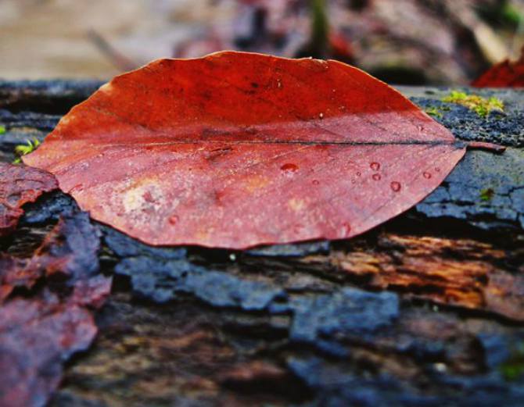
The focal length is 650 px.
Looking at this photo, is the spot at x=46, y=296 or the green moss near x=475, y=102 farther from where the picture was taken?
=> The green moss near x=475, y=102
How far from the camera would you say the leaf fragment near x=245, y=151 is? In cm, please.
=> 13 cm
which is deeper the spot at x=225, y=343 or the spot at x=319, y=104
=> The spot at x=319, y=104
